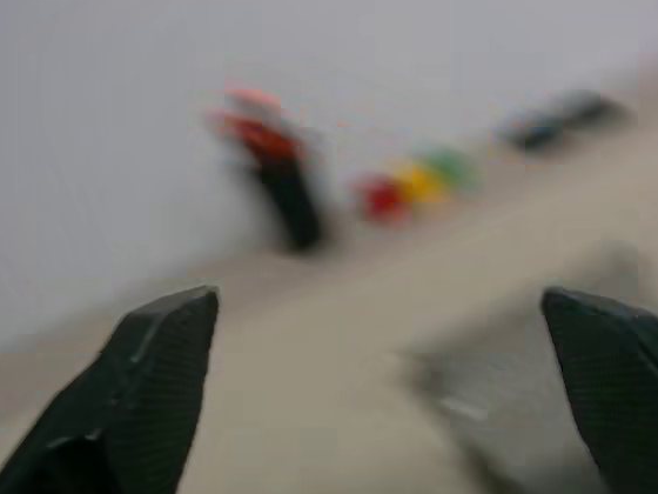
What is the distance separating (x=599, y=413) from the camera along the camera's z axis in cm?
7.9

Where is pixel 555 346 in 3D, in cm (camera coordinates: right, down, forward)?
(4.9, 2.1, 9.8)

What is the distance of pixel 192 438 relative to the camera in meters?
0.083

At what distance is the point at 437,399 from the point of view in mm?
268

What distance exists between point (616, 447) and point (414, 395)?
212 millimetres

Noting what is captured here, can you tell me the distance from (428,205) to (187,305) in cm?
46.3

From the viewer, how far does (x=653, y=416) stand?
0.210ft

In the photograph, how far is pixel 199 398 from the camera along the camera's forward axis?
8.8 cm

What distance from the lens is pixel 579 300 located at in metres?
0.087

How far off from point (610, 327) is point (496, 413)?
19.0cm

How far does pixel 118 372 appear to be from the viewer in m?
0.064

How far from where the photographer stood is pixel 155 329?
71mm

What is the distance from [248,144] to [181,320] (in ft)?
1.361

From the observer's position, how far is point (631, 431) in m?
0.069

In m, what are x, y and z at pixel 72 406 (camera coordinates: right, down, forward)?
(-0.034, 0.021, 0.060)

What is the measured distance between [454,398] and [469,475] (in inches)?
1.97

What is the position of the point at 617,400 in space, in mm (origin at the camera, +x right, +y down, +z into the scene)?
(47, 25, 73)
